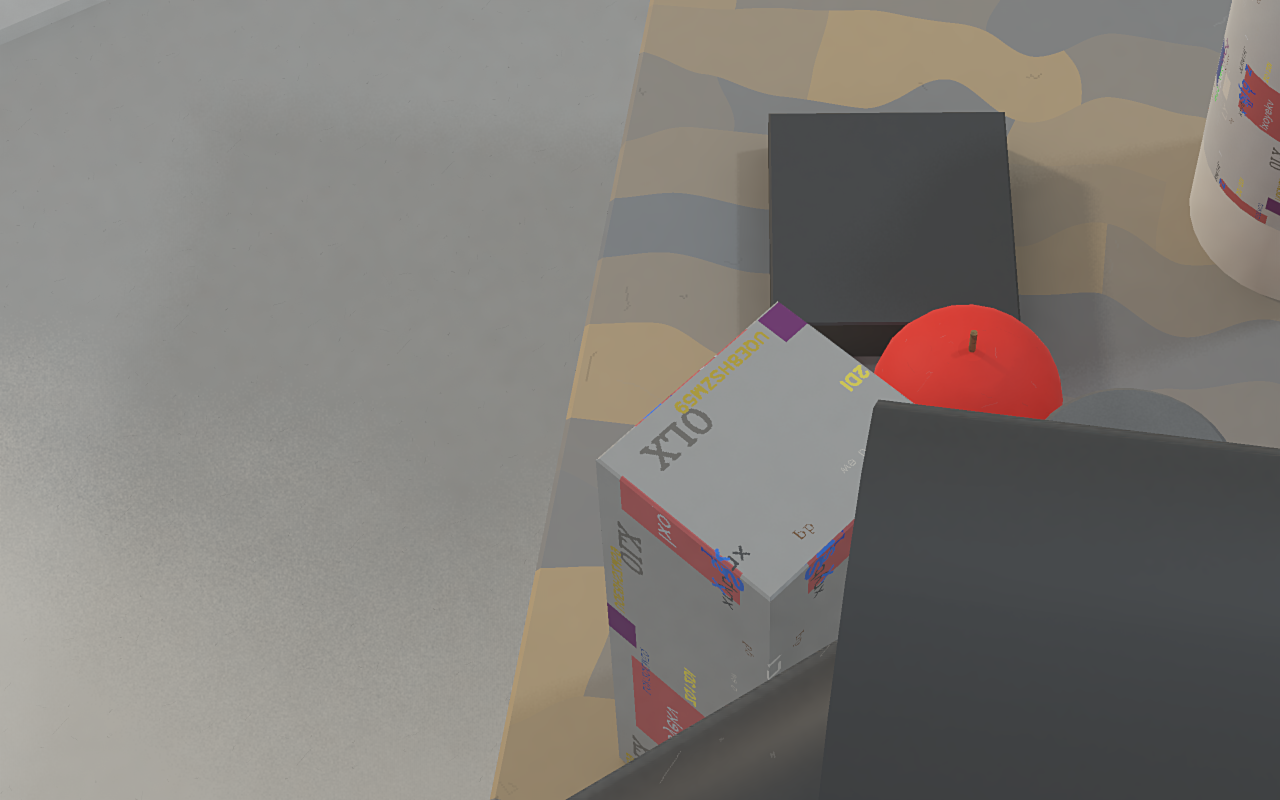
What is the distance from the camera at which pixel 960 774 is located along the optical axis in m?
0.413

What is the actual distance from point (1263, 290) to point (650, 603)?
0.332 metres

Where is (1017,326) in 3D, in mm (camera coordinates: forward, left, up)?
(980, -133, 26)

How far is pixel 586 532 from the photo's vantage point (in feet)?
3.296

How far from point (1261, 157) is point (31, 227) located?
3.941 ft

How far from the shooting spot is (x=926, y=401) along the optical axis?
0.965m

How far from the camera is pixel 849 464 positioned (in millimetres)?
792

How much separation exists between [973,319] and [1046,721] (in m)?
0.575

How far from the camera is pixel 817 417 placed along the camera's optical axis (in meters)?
0.802

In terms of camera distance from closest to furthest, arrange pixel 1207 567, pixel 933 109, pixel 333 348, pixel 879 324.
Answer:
1. pixel 1207 567
2. pixel 879 324
3. pixel 933 109
4. pixel 333 348

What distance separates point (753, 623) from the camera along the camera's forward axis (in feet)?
2.585

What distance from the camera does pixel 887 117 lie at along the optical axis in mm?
1080

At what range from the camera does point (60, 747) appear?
5.802 feet

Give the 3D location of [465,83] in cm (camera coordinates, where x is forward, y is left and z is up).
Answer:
(206.5, 12.9, 23.4)

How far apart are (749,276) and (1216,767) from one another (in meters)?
0.668

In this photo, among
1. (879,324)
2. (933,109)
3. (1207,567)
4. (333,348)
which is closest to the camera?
(1207,567)

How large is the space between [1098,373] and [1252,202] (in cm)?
8.4

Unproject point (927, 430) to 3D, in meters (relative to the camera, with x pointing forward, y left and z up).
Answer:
(0.440, -0.045, -0.005)

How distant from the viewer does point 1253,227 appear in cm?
102.9

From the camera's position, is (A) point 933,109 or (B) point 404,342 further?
(B) point 404,342

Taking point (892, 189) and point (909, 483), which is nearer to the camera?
point (909, 483)

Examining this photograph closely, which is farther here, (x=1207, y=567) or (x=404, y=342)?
(x=404, y=342)

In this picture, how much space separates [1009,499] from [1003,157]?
65.7cm
